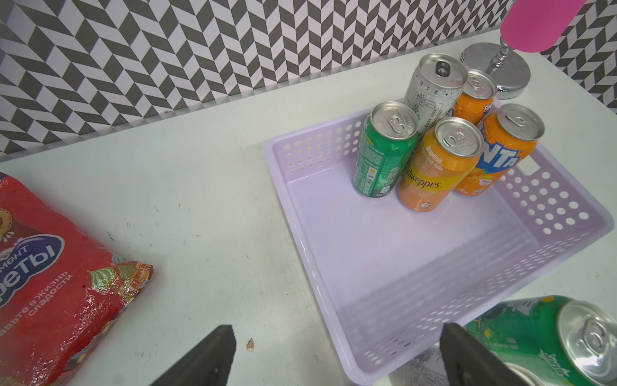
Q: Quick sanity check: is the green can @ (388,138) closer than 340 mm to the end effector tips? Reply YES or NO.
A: YES
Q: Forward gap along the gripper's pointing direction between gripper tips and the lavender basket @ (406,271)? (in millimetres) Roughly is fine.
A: 161 mm
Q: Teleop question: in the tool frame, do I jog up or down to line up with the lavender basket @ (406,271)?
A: Down
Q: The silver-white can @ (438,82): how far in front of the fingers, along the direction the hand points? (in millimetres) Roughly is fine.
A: 200 mm
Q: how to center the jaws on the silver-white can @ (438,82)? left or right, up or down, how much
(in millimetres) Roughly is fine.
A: 118 mm to the right, 96 mm up
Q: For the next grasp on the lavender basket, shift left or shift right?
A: Right
